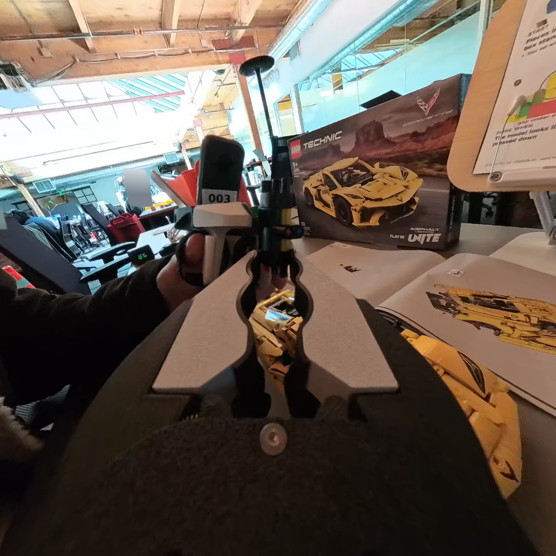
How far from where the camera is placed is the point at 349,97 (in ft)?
14.708

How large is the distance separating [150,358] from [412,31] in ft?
18.188

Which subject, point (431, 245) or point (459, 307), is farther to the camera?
point (431, 245)

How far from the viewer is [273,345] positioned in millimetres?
243

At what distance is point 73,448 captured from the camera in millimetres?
52

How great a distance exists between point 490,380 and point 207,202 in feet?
0.970

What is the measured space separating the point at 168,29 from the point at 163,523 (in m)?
5.768

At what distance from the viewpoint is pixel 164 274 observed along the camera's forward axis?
9.63 inches

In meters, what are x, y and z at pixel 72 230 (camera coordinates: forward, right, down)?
(4.619, -4.068, -0.943)

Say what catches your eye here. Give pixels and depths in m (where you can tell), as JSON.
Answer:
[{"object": "black lego sub-assembly", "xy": [275, 222], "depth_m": 0.123}, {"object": "yellow car", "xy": [454, 389]}]

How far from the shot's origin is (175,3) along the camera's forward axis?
3.257m

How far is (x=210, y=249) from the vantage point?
0.540ft

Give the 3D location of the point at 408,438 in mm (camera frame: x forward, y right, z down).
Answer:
(53, 30, 36)

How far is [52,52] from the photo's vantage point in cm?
345.4

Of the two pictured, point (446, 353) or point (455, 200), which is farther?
point (455, 200)

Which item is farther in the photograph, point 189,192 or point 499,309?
point 189,192

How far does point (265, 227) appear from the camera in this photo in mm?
126

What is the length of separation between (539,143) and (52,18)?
5.597 m
